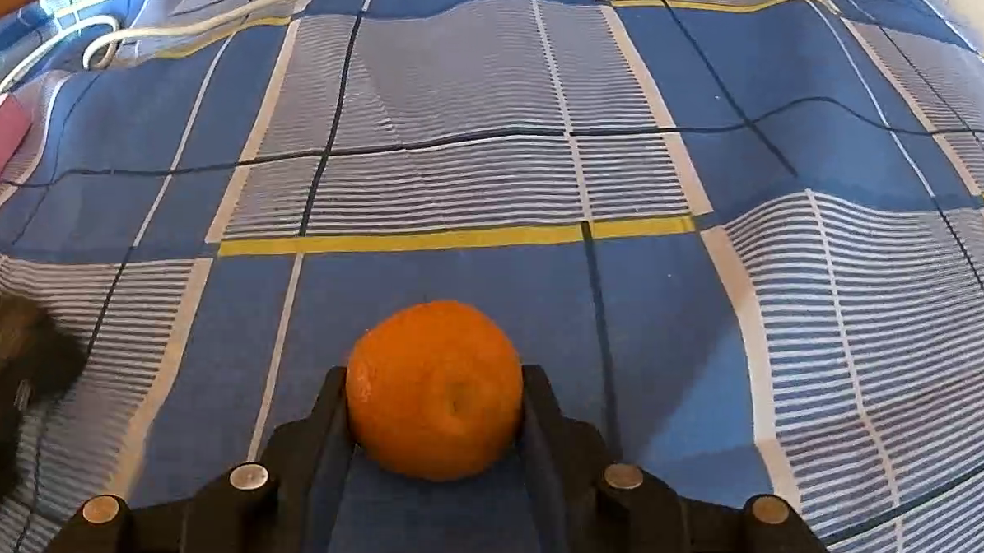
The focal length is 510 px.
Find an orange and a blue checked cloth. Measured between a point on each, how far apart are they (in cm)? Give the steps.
Orange: pixel (433, 389), depth ≈ 9.6 cm
Blue checked cloth: pixel (785, 237), depth ≈ 12.7 cm
Difference in the image plane ≈ 11.1 cm
Depth difference = 12.7 - 9.6 = 3.1 cm
Total distance = √(difference in the image plane² + depth difference²) = √(11.1² + 3.1²) = 11.5 cm
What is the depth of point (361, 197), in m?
0.17
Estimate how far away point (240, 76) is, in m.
0.23
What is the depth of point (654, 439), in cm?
10.3
